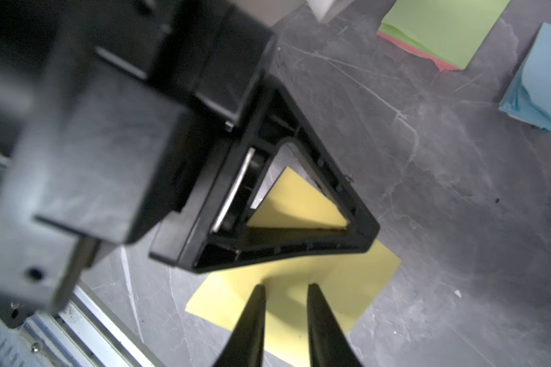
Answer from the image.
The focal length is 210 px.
### What is the forward (approach-axis) distance from the jaw tips to the pale green page near (447, 27)?
Options: 14.0 centimetres | 9.9 centimetres
14.0 centimetres

### How much up or down, in gripper terms, separates the jaws' aim from the pale green page near (447, 27)?
Options: 11.6 centimetres down | 11.6 centimetres up
11.6 centimetres up

### Find the left/right offset of the pale green page near (447, 27) relative to the tips of the gripper.
Options: 13.4 centimetres left | 13.4 centimetres right
13.4 centimetres right

